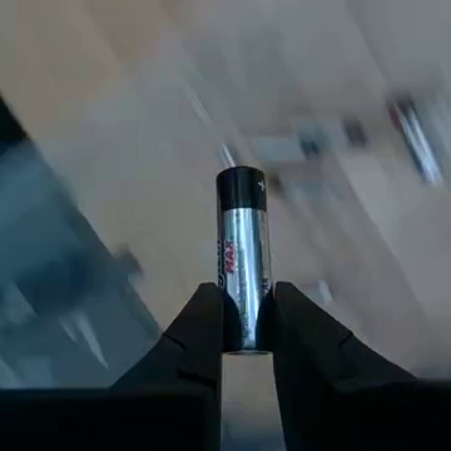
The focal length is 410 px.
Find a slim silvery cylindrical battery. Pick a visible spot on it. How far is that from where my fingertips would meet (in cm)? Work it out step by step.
Where the fingertips would meet: at (240, 297), depth ≈ 10.9 cm
Slim silvery cylindrical battery: at (243, 248), depth ≈ 10.2 cm
Forward = object depth − fingertip depth = 10.2 − 10.9 = -0.7 cm
Right of the fingertips ≈ 0.0 cm
Down from the fingertips ≈ -1.3 cm
Total distance = √(forward² + right² + down²) = √((-0.7)² + 0.0² + (-1.3)²) = 1.5 cm
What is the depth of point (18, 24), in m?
0.299
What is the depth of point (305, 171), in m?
0.266
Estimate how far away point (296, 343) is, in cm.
7.6
